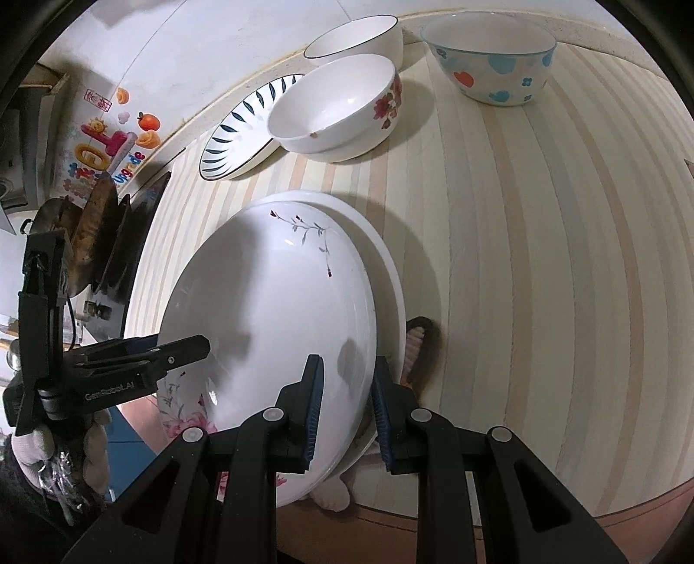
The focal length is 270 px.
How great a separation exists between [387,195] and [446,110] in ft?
0.337

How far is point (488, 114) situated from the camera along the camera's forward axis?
0.524ft

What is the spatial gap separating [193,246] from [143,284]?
16.9 centimetres

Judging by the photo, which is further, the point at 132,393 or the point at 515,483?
the point at 132,393

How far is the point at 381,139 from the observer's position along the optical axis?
0.586ft

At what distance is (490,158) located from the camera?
0.502 ft

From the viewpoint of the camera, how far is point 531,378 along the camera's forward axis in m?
0.116

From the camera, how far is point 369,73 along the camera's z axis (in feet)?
0.590

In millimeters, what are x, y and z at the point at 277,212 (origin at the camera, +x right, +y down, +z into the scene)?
(-42, -50, 154)

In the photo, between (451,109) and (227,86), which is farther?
(227,86)

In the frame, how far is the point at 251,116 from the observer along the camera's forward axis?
313 millimetres

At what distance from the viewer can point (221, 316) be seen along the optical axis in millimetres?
180

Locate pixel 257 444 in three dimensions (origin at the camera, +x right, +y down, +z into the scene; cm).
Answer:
(-2.4, 4.0, 6.1)

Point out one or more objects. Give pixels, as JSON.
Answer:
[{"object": "colourful sticker", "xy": [108, 143]}, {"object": "plain white plate", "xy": [390, 286]}, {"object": "dark-rimmed white bowl", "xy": [360, 37]}, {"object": "blue-and-orange spotted bowl", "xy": [490, 60]}]

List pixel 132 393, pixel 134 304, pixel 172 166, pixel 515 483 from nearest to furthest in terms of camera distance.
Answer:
pixel 515 483 < pixel 132 393 < pixel 134 304 < pixel 172 166

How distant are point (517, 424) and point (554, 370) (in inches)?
1.43

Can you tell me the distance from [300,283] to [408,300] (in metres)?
0.065

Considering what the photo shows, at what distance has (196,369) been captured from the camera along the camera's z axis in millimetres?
173
